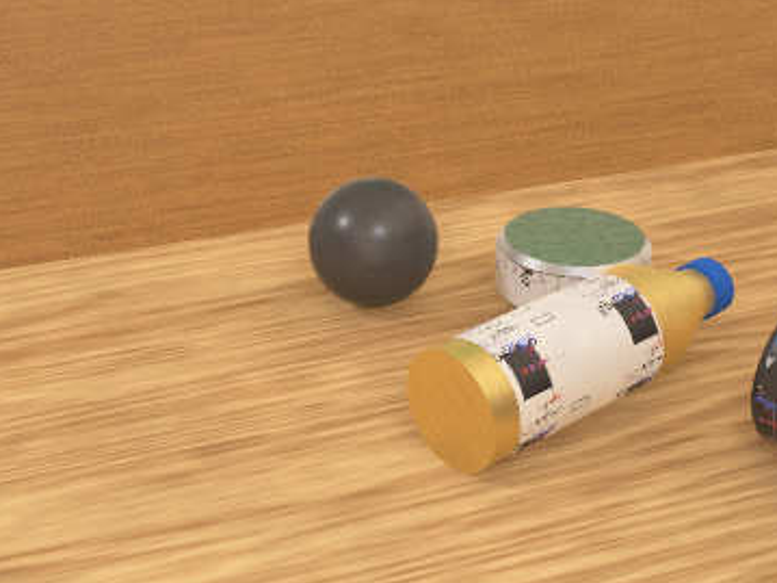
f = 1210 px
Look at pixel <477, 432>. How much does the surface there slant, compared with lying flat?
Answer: 90 degrees
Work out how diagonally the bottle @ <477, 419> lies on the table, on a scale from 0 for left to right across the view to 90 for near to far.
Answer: 40 degrees
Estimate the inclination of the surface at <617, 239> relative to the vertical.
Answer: 90 degrees
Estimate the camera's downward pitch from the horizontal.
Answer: 28 degrees
